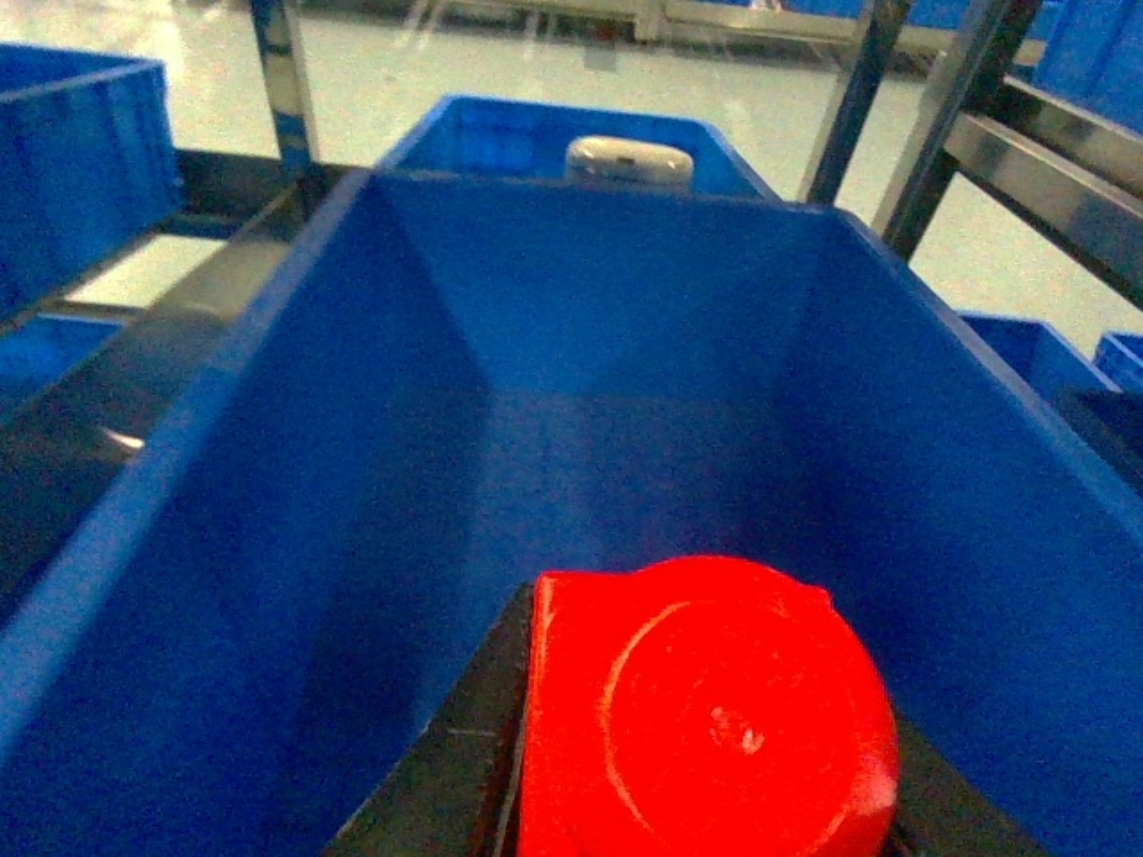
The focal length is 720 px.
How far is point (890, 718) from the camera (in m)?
0.067
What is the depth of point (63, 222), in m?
0.684
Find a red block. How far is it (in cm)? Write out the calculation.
Location: (706, 715)
Edges: (527, 706), (890, 706)
Apparent size = 890 - 527 = 363 px
True size: about 3.4 cm
Distance = focal length * true size / apparent size = 720 * 3.4 / 363 = 6.7 cm
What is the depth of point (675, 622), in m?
0.070
